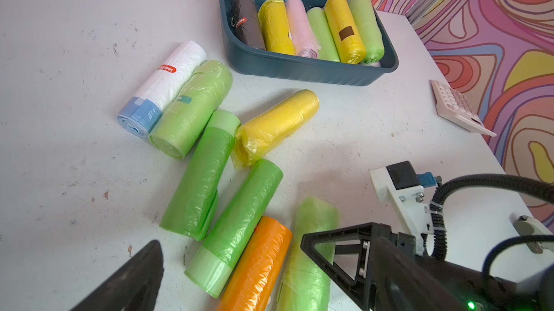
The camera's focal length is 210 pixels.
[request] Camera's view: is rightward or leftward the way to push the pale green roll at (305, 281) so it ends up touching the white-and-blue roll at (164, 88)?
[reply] leftward
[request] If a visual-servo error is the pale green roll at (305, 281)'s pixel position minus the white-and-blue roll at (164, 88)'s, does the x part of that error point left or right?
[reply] right
